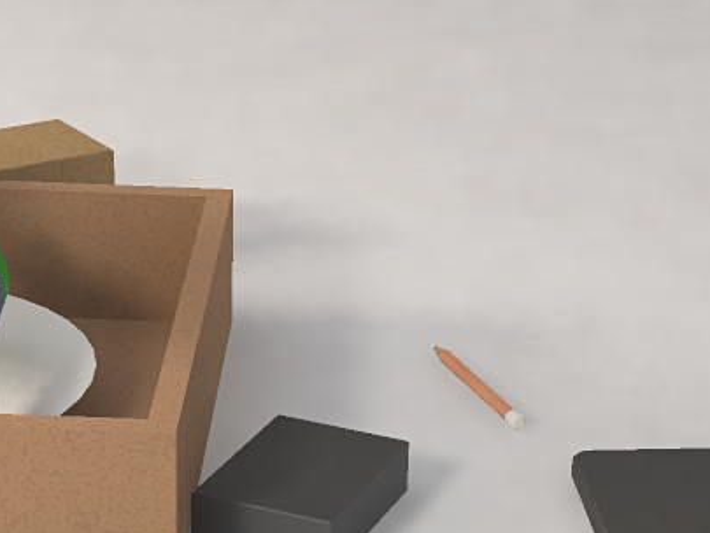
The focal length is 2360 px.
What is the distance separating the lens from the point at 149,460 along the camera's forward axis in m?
0.983

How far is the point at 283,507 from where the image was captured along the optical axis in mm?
1023

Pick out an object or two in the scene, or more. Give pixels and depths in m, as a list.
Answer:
- pencil (481, 388): 1.195 m
- box (300, 495): 1.035 m

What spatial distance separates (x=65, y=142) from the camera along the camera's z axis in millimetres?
1374

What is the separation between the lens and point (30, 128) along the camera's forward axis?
1.396 meters

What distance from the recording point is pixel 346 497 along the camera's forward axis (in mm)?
1034

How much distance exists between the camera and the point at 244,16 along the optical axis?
6.066ft
